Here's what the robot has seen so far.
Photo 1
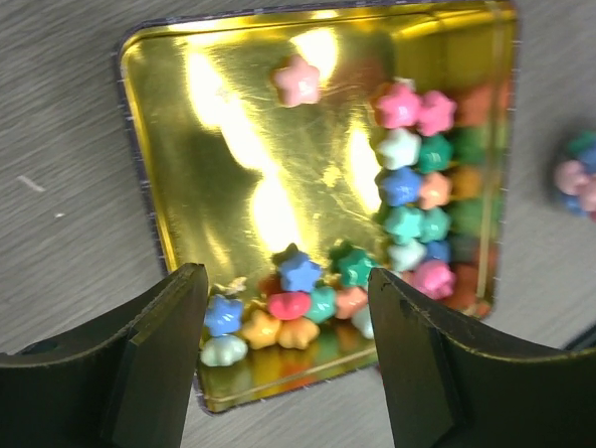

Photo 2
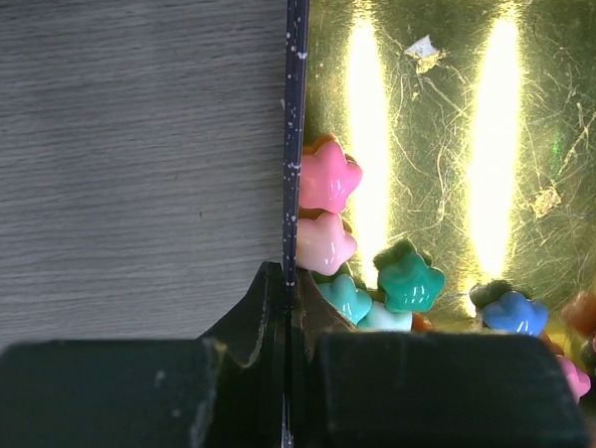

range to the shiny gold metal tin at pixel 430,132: 16 cm
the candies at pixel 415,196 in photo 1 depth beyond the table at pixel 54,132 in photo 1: 6 cm
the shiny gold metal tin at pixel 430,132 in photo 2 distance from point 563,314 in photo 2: 11 cm
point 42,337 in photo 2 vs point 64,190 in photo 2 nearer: point 64,190 in photo 2
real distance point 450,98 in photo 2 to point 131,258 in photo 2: 16 cm
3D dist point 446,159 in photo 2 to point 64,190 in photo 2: 17 cm
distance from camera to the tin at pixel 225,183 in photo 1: 20 cm
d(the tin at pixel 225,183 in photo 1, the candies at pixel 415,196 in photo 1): 11 cm
